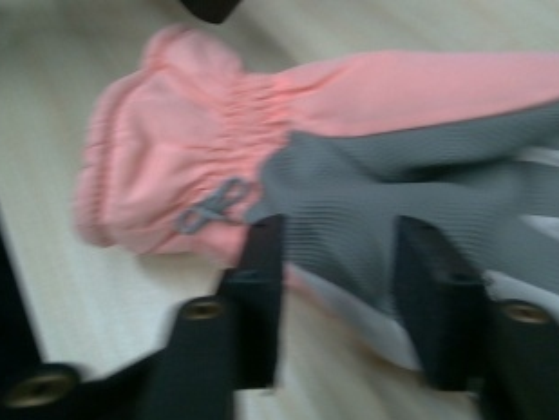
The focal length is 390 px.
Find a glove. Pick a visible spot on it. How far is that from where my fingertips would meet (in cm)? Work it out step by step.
Where the fingertips would meet: at (332, 240), depth ≈ 11.2 cm
Glove: at (348, 142), depth ≈ 12.8 cm
Ahead = object depth - fingertip depth = 12.8 - 11.2 = 1.6 cm
Right of the fingertips ≈ 0.6 cm
Down from the fingertips ≈ -3.1 cm
Total distance = sqrt(ahead^2 + right^2 + down^2) = sqrt(1.6^2 + 0.6^2 + (-3.1)^2) = 3.5 cm
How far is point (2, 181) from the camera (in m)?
0.192
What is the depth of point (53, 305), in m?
0.159
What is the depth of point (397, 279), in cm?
9.3
